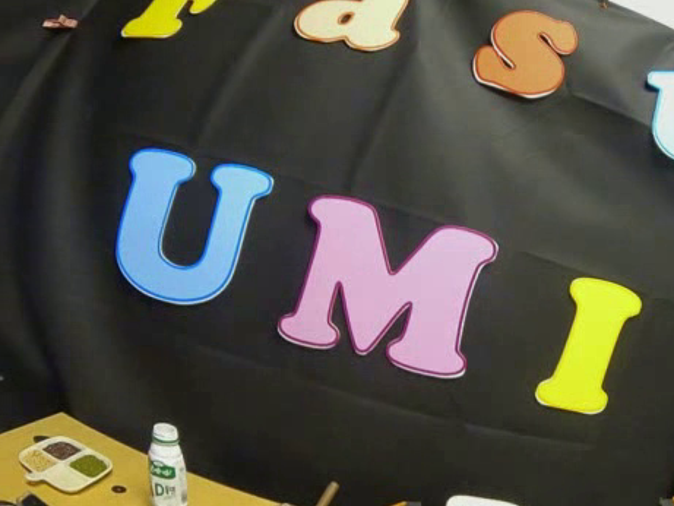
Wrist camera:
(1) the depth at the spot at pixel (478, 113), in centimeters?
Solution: 93.3 cm
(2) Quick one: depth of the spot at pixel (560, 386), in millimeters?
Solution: 823 mm
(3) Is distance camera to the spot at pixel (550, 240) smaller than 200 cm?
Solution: Yes
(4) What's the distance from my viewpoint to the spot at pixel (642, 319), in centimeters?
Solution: 81.3 cm
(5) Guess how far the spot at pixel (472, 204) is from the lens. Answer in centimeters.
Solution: 90.4 cm
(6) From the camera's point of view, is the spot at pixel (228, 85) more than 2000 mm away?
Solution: No
